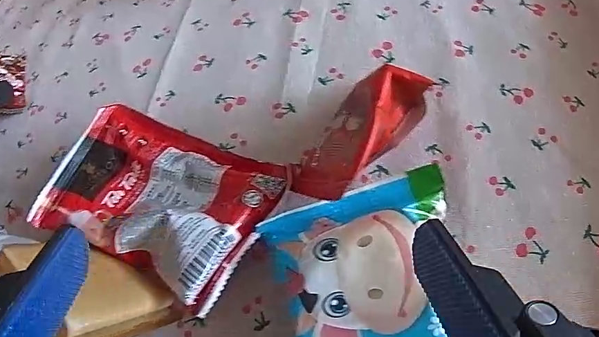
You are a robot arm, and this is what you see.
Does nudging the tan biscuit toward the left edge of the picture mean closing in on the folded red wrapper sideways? No.
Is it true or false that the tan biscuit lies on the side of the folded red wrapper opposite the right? True.
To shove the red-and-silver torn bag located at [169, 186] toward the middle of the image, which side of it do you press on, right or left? Left.
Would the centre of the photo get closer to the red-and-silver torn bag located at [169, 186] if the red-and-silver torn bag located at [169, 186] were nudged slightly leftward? No.
